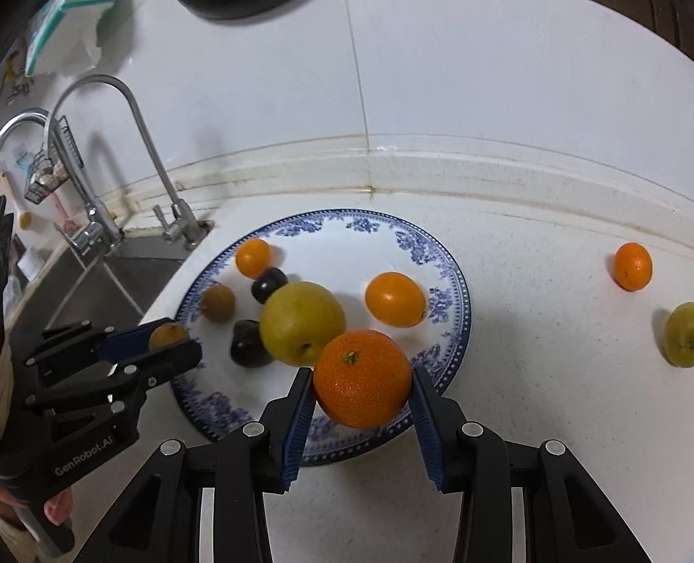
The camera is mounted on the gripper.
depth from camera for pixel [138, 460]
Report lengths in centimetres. 13.2 centimetres
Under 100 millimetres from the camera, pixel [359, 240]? Nope
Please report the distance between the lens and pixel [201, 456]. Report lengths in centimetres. 6.2 centimetres
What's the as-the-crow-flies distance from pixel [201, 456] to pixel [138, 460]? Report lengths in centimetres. 14.7 centimetres
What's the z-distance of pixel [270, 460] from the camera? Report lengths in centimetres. 6.4 centimetres
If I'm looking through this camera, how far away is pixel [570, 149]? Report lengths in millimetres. 206 millimetres
